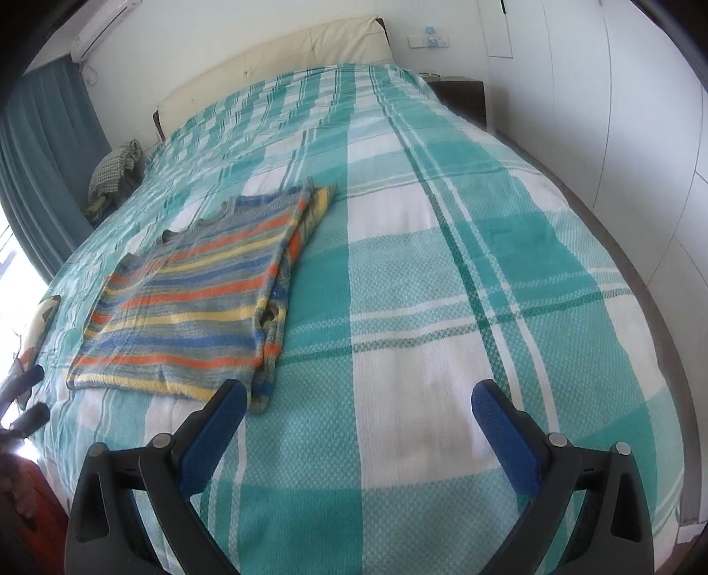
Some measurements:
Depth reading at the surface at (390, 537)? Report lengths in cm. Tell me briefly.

About 9.2 centimetres from the camera.

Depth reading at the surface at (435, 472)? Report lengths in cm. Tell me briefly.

About 10.7 centimetres from the camera.

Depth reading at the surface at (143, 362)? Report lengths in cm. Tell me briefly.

About 18.4 centimetres from the camera.

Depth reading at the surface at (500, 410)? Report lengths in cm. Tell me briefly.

About 7.8 centimetres from the camera.

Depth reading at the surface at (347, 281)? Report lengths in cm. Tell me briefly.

About 19.5 centimetres from the camera.

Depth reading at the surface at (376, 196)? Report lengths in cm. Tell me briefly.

About 25.4 centimetres from the camera.

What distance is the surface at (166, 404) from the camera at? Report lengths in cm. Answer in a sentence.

The surface at (166, 404) sits about 16.4 centimetres away.

